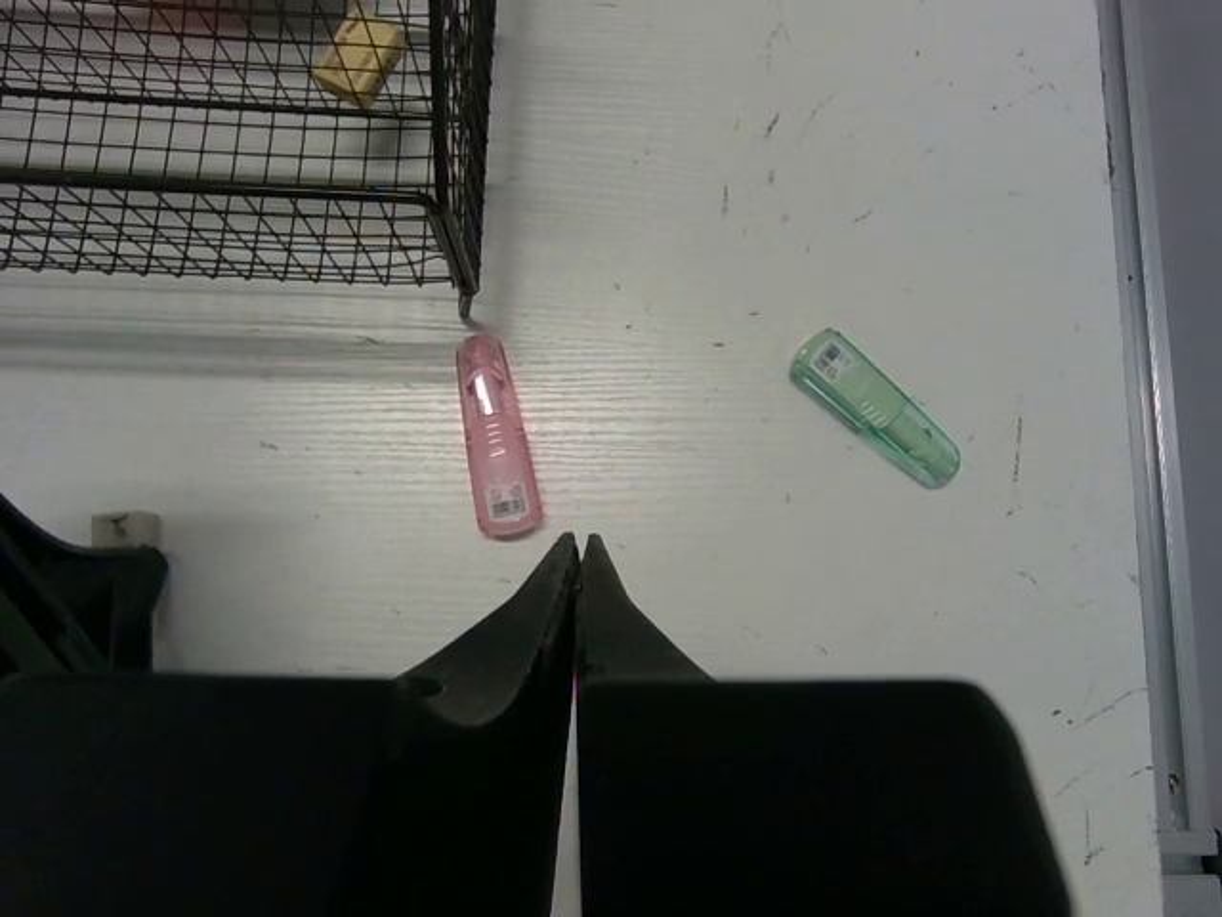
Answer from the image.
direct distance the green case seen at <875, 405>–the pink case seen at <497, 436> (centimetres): 16.0
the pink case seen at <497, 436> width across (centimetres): 2.4
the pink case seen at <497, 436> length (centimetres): 8.7
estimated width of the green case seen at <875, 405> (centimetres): 2.7
